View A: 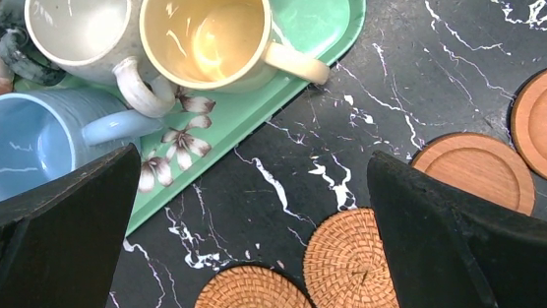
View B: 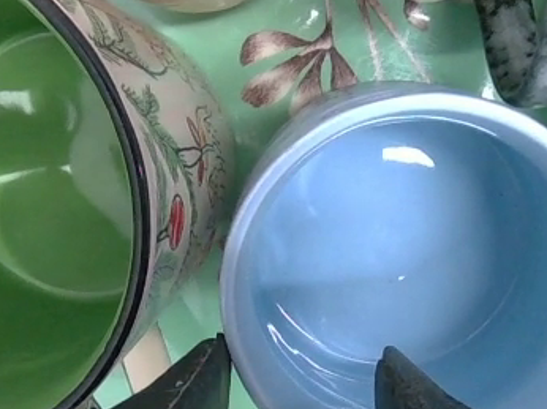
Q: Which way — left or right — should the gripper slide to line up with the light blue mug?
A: right
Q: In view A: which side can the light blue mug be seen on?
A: left
